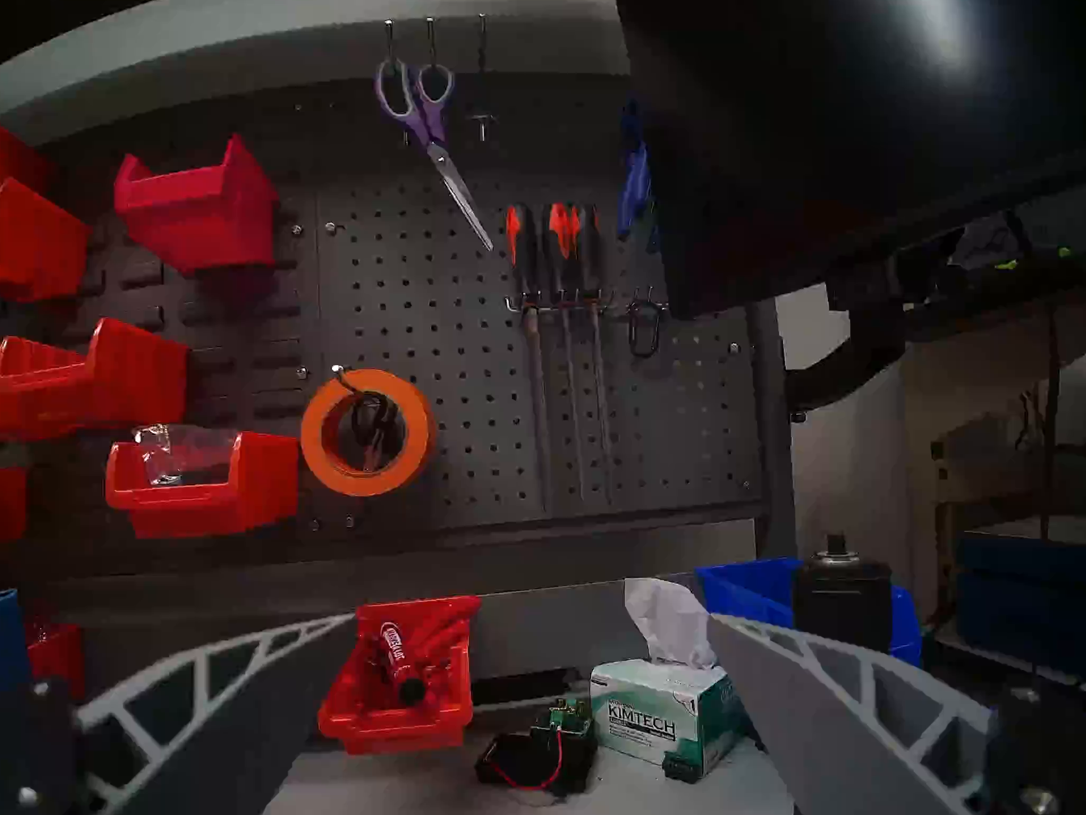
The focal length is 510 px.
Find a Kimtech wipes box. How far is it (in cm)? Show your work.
Position in the image: (662, 719)
Edge pixels: (591, 713), (742, 728)
Apparent span = sqrt((742 - 591)^2 + (728 - 713)^2) = 152 px
True span: about 14.1 cm
Depth = focal length * true span / apparent span = 510 * 14.1 / 152 = 47.3 cm
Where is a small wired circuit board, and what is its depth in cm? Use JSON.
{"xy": [563, 723], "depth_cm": 43.6}
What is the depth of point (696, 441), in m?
0.547
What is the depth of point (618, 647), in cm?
50.7
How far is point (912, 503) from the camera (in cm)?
68.9
